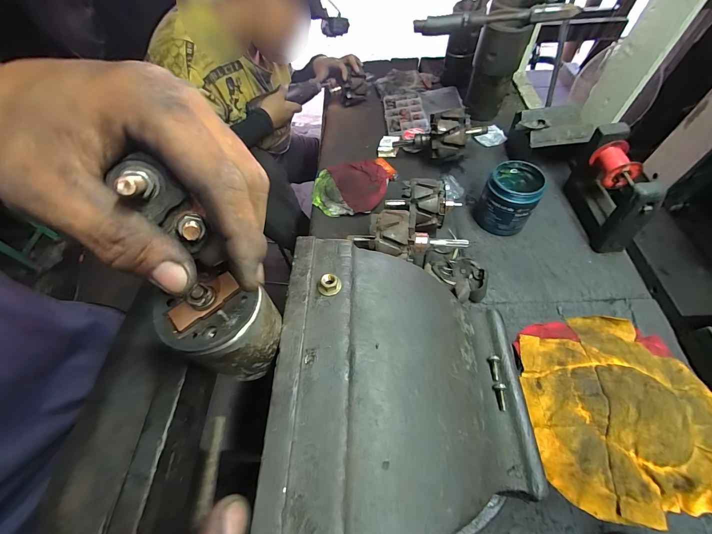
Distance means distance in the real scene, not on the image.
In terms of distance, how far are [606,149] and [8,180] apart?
0.69 metres

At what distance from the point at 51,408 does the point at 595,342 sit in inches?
19.68

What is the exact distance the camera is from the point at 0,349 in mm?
214

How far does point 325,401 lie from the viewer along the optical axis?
0.586 ft

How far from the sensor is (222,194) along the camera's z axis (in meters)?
0.12

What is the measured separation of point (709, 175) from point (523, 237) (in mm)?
1747

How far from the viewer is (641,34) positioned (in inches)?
25.25

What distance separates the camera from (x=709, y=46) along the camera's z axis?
1.30 metres

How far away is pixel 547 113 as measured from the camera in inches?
24.74

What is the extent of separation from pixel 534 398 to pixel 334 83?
0.86m

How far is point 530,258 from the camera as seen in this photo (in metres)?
0.55

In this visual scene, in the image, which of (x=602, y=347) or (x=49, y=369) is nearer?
(x=49, y=369)

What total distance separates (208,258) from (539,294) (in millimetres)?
532

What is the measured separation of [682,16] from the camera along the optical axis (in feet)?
1.83

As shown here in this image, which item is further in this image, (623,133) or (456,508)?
(623,133)

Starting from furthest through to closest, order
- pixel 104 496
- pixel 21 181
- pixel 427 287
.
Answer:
pixel 427 287 → pixel 104 496 → pixel 21 181

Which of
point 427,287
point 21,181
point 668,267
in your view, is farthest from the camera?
point 668,267

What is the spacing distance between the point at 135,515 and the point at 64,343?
201mm

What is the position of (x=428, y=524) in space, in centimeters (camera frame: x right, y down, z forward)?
(3.8, 13.6, 16.0)

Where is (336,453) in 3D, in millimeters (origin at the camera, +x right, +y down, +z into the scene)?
(-10, 101, 164)

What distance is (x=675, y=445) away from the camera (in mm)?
236

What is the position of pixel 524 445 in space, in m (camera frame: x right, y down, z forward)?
(0.127, 0.135, 0.229)

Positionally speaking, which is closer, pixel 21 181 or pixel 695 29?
pixel 21 181
